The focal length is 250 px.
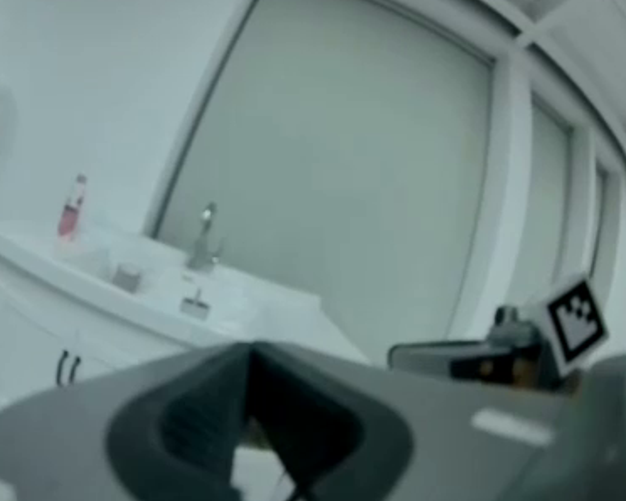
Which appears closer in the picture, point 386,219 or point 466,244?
point 386,219

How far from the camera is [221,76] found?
95.0 cm

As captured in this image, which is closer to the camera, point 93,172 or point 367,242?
point 93,172

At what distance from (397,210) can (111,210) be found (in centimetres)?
126.3

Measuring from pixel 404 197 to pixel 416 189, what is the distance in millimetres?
85

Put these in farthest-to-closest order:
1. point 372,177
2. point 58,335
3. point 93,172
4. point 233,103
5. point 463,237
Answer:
point 463,237, point 372,177, point 233,103, point 93,172, point 58,335

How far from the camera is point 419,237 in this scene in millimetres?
1257

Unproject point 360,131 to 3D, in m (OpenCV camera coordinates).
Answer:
(0.246, -0.552, 1.144)

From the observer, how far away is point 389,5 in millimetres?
1157

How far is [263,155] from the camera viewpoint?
1.030 m

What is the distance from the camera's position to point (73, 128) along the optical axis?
2.247 ft

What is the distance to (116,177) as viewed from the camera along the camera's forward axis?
0.770m

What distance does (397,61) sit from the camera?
118.8 cm

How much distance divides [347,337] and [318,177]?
29.11 inches

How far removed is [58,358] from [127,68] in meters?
1.135

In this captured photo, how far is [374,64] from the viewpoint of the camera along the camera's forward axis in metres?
1.150

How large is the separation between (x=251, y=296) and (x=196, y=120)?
2.617 ft

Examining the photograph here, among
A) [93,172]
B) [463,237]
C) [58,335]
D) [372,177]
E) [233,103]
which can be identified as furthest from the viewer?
[463,237]

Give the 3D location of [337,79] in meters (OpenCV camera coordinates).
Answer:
(0.156, -0.826, 1.100)

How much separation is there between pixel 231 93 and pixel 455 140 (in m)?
1.208

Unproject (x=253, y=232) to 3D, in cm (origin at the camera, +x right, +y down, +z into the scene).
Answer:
(-24.8, -7.2, 104.4)

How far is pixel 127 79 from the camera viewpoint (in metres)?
0.725

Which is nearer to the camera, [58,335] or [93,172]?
[58,335]
